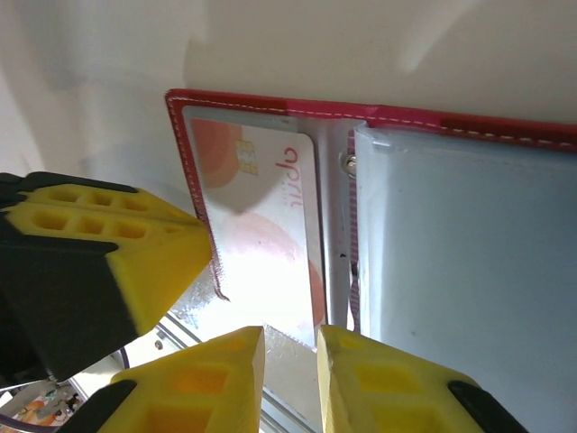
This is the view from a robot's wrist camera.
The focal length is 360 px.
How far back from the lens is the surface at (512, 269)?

7.1cm

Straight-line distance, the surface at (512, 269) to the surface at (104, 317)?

11.6cm

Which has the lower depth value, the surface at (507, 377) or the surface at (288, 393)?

The surface at (507, 377)

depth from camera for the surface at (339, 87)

8.9cm

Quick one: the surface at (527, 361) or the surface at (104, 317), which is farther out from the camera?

The surface at (104, 317)

